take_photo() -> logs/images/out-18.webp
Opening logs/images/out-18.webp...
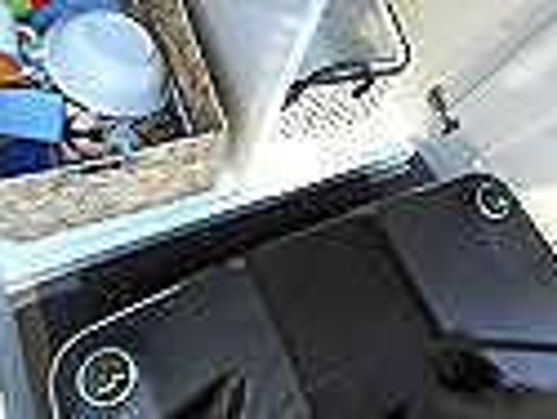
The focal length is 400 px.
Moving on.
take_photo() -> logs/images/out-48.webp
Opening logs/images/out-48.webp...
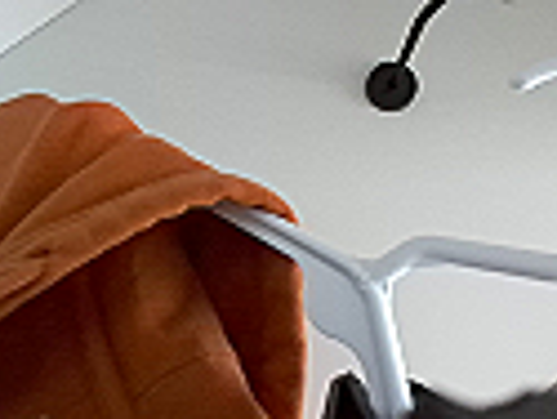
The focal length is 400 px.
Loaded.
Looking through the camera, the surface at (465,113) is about 32.7 cm away.
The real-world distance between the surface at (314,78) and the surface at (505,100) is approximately 16.2 cm.
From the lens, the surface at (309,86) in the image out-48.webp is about 33.4 cm away.
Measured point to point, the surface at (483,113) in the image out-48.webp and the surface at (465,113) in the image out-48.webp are 1.5 cm apart.
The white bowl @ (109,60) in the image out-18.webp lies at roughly 56.8 cm from the camera.
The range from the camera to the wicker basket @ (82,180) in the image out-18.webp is 48.0 cm.
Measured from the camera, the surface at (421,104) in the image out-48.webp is 32.9 cm away.
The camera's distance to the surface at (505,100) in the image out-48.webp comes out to 33.0 cm.
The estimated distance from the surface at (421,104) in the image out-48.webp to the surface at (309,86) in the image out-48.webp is 9.4 cm.
